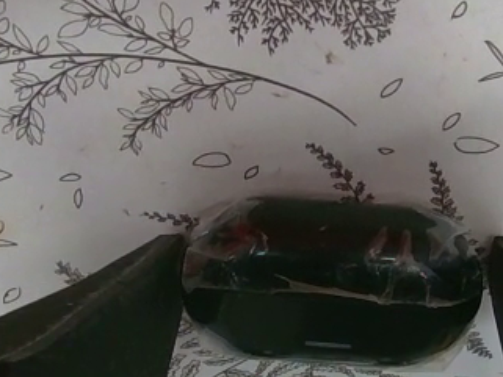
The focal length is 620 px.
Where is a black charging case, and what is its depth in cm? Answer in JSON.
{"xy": [287, 277], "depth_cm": 12.5}
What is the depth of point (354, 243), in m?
0.127
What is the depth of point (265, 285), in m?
0.126
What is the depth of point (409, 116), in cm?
13.6
